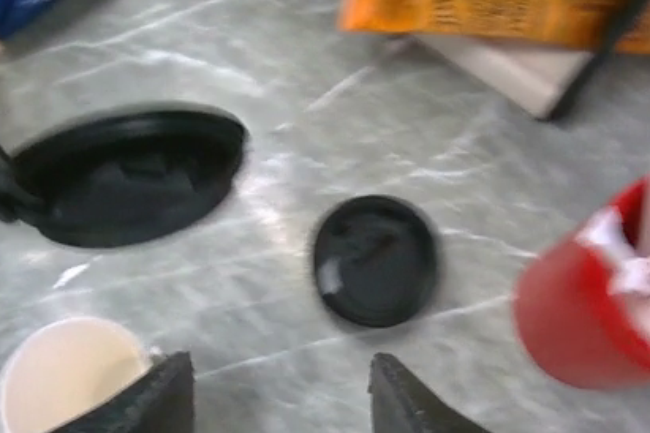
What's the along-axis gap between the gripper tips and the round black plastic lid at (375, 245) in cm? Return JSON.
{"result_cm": 22.4}
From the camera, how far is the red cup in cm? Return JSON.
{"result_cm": 34.3}
